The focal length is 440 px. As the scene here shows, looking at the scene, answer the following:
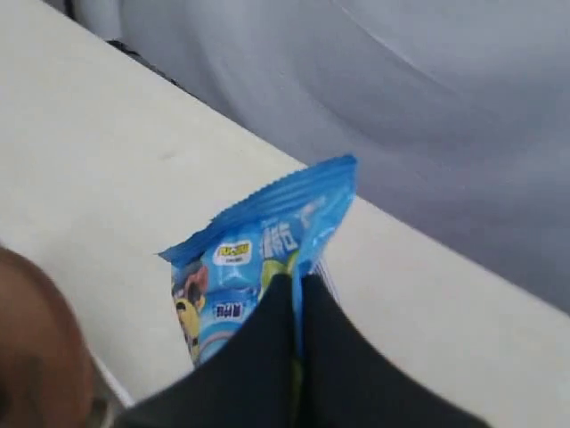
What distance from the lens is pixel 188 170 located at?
0.425 meters

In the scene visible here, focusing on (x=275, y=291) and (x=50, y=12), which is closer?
(x=275, y=291)

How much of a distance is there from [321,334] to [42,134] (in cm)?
41.7

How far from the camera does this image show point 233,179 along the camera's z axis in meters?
0.429

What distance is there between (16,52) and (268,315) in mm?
485

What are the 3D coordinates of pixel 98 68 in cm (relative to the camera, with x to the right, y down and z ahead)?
(-19.4, -13.4, 46.2)

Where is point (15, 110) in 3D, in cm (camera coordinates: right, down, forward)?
(-25.8, -8.3, 42.5)

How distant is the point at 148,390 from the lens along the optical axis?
33.9 cm

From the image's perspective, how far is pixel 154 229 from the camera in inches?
15.53

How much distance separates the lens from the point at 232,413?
0.183ft

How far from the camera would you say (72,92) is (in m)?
0.444

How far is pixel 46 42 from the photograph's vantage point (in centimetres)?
46.6

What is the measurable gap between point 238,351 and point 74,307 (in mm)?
330

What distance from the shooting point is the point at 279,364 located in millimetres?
73

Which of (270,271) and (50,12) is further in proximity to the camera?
(50,12)

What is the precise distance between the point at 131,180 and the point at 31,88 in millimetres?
144

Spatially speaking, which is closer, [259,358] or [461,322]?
[259,358]

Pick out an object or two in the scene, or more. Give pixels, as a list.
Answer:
- chip bag (259, 259)
